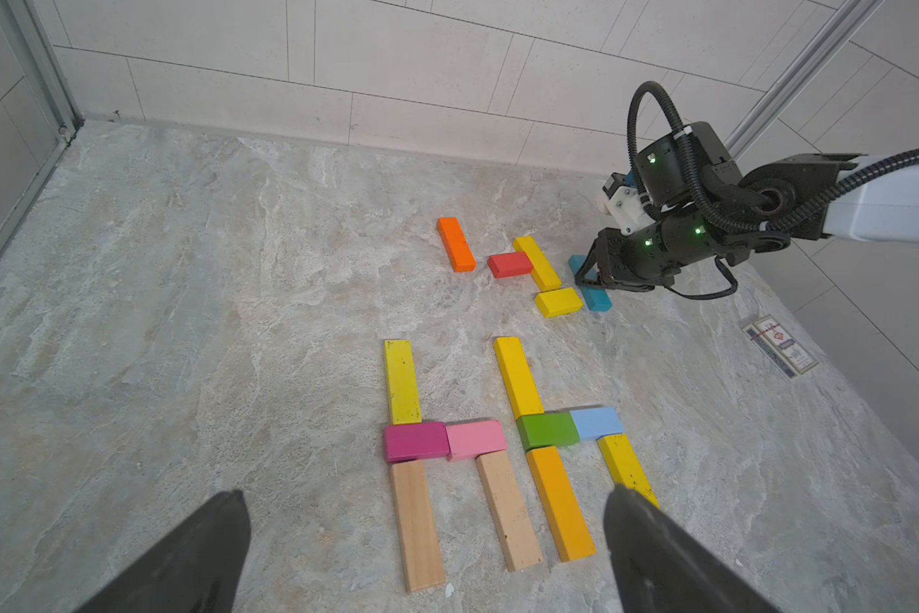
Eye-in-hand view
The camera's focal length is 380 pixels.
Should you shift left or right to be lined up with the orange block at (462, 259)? To reach the orange block at (462, 259), the hand has to go right.
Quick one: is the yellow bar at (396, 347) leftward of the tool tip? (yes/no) Yes
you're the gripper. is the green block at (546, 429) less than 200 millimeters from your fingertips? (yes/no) No
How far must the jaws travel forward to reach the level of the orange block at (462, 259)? Ignoring sideways offset, the orange block at (462, 259) is ahead of the fingertips along the gripper's axis by 16.2 inches.
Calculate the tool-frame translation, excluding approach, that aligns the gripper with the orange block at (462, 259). The sideways and vertical offset from the gripper's axis to the orange block at (462, 259) is 1.7 inches to the right and 4.6 inches down.
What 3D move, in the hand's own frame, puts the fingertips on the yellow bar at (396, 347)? Measured from the fingertips in the gripper frame, the yellow bar at (396, 347) lies 1.4 inches to the left, 6.2 inches down and 11.0 inches forward.
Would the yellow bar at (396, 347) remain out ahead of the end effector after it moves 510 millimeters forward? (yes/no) No
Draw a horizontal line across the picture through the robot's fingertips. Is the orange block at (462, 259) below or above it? In the picture, the orange block at (462, 259) is above the robot's fingertips.
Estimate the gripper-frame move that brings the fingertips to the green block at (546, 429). Measured from the fingertips in the gripper frame, the green block at (546, 429) lies 4.8 inches to the right, 8.5 inches down and 9.0 inches forward.
